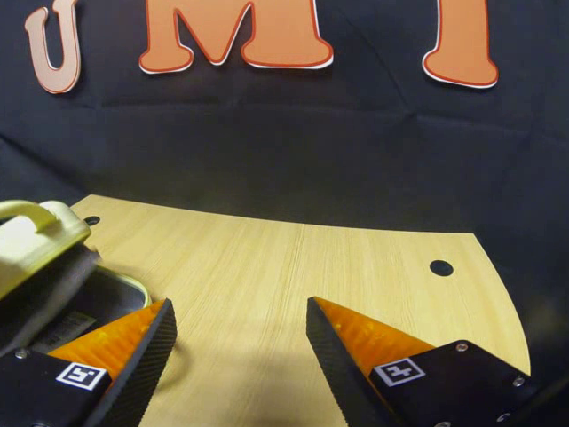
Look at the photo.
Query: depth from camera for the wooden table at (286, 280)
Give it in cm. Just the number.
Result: 51.2
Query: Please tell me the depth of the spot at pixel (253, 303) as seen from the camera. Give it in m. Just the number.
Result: 0.462
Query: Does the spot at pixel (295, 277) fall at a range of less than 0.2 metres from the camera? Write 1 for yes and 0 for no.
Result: 0
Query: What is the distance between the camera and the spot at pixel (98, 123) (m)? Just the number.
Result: 0.544
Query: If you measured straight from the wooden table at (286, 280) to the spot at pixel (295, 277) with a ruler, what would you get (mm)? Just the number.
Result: 19
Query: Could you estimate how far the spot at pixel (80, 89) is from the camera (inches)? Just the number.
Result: 19.0
